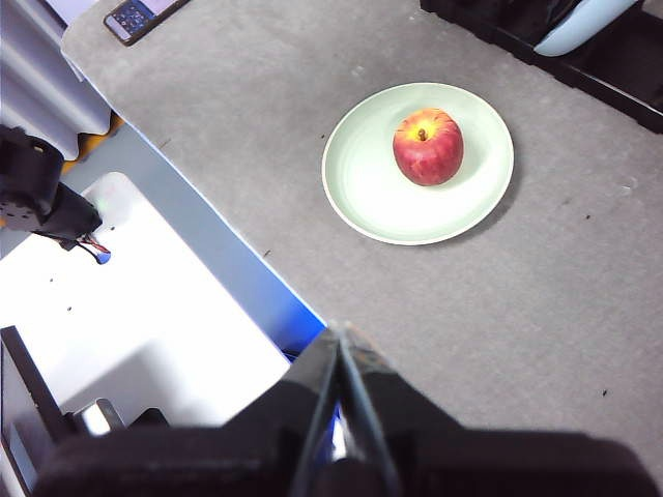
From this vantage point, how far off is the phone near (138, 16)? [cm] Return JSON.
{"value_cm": 69.6}

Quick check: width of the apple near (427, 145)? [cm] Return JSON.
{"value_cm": 7.5}

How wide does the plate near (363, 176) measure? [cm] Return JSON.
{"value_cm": 20.3}

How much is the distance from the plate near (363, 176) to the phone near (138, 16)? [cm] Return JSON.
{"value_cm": 45.1}

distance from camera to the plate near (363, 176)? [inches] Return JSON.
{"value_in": 20.8}

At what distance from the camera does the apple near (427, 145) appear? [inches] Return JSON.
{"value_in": 17.6}

